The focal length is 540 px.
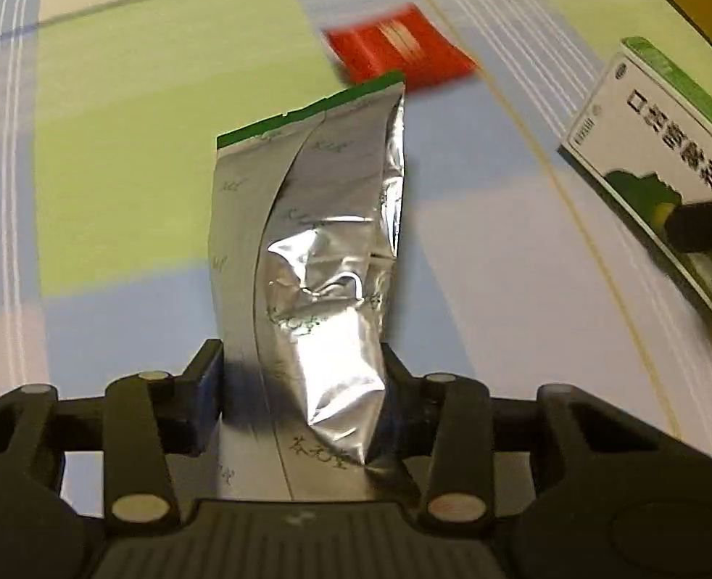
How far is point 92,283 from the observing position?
0.620 ft

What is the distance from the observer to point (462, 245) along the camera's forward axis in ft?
0.678

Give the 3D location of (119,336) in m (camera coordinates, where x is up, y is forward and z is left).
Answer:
(-0.019, 0.182, 0.085)

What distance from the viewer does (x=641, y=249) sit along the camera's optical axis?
0.212 metres

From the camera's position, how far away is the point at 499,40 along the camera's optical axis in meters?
0.254

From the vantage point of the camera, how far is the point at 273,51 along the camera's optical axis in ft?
0.785

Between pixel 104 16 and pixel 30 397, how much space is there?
0.242 metres

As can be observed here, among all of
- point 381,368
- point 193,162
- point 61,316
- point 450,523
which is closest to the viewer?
point 450,523

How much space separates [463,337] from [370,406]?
79 millimetres

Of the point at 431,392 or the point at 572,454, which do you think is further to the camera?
the point at 431,392

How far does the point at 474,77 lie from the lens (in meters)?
0.242

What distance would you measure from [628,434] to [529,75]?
0.695 ft

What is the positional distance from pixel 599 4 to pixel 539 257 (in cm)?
19.1

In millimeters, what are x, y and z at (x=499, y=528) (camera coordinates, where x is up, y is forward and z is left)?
(-31, 64, -19)

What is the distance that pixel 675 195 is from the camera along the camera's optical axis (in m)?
0.180

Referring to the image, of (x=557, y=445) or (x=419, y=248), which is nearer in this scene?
(x=557, y=445)

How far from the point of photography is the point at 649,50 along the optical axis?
17.6 cm

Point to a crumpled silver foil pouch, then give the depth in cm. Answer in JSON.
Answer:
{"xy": [319, 252], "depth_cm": 13.2}
